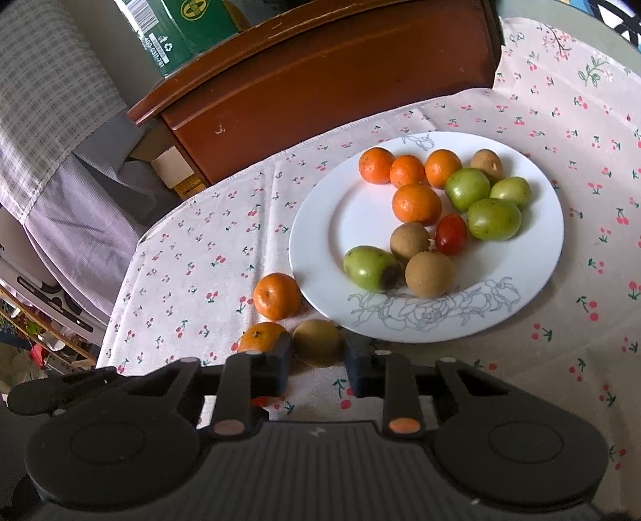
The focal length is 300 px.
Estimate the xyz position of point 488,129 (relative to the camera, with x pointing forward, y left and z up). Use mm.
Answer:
(241, -174, 142)

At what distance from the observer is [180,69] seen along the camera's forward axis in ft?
0.858

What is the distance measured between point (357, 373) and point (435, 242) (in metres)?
0.109

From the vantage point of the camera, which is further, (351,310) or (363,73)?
(363,73)

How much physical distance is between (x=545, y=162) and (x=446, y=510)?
0.270 metres

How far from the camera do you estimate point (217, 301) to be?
0.246m

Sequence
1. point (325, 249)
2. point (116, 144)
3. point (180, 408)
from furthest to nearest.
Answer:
point (116, 144) → point (325, 249) → point (180, 408)

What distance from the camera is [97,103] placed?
1.339 ft

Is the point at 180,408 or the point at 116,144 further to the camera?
the point at 116,144

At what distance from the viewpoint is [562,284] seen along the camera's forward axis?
0.131 m

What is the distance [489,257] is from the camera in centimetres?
16.0

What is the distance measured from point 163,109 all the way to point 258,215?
197mm

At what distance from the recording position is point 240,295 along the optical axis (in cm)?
23.7

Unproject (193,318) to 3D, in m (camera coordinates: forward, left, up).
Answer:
(0.247, 0.110, -0.043)

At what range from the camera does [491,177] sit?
0.176m

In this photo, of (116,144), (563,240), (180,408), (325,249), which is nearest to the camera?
(180,408)

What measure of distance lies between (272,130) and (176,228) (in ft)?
0.592

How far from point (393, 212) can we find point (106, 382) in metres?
0.220

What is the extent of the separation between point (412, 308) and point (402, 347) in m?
0.022

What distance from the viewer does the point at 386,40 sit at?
0.833 feet

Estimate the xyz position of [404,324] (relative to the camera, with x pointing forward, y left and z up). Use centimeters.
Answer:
(15.3, -4.7, -2.9)

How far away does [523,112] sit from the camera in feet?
0.767

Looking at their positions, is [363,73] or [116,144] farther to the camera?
[116,144]
